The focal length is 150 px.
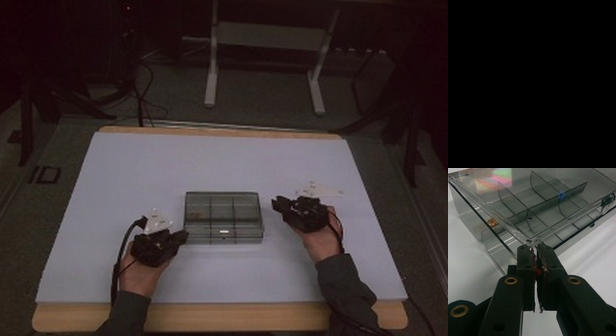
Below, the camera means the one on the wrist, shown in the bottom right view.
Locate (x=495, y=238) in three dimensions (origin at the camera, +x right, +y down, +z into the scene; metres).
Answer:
(-0.032, -0.011, 0.130)

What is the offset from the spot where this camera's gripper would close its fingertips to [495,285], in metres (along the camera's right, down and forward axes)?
(-0.036, 0.025, 0.031)

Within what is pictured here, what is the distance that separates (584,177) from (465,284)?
21.9cm

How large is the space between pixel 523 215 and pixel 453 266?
0.094 meters

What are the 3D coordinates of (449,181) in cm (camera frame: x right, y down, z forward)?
(-8.3, -7.1, 14.6)

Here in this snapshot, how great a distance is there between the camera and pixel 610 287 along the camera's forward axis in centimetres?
17.2

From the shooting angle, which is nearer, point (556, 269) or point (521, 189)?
point (556, 269)

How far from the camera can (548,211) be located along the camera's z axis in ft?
0.688

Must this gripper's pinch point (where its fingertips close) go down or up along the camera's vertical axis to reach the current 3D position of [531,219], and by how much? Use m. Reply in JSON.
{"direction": "up", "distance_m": 0.049}

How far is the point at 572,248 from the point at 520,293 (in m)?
0.139

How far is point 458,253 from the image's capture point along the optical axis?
0.154m

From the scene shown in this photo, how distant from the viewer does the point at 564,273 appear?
81 mm

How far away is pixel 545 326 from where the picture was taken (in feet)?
0.441

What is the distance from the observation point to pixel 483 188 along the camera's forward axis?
0.597 feet

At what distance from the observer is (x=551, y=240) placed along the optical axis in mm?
186

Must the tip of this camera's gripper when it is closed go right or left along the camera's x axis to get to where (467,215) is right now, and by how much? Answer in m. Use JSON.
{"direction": "left", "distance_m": 0.065}

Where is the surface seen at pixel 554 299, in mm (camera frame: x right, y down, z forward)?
(11, 25, 82)

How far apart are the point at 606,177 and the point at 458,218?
199 mm

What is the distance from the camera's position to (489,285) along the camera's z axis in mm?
143

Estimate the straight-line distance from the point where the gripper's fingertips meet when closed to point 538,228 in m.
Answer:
0.087

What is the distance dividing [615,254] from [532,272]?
0.161 metres

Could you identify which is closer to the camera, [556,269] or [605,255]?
[556,269]

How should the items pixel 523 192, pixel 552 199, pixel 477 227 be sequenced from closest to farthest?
1. pixel 477 227
2. pixel 552 199
3. pixel 523 192

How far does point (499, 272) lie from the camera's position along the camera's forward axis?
0.499 feet

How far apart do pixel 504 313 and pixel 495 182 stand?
0.587 ft

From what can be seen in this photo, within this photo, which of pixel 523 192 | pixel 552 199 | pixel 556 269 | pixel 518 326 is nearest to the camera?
pixel 518 326

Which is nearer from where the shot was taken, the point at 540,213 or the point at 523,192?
the point at 540,213
